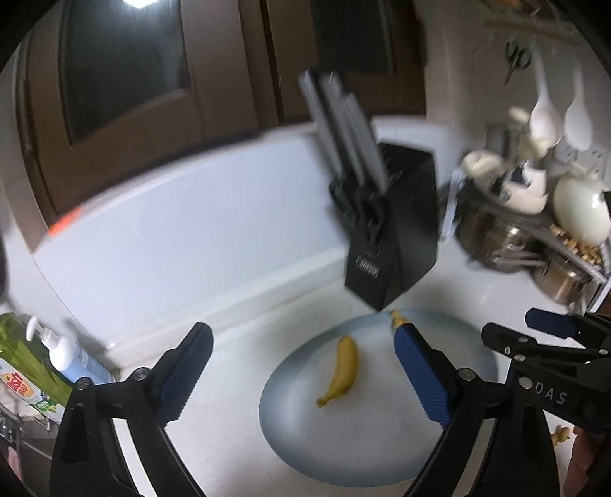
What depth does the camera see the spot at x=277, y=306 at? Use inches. 15.1 inches
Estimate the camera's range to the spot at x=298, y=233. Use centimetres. 35.5 centimetres
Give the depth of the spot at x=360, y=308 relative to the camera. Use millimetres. 364 millimetres
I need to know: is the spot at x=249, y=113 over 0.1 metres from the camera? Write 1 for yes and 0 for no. 1
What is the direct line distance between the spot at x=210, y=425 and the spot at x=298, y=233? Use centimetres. 29.9 centimetres
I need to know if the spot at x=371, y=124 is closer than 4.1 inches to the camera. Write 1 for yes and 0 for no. 0
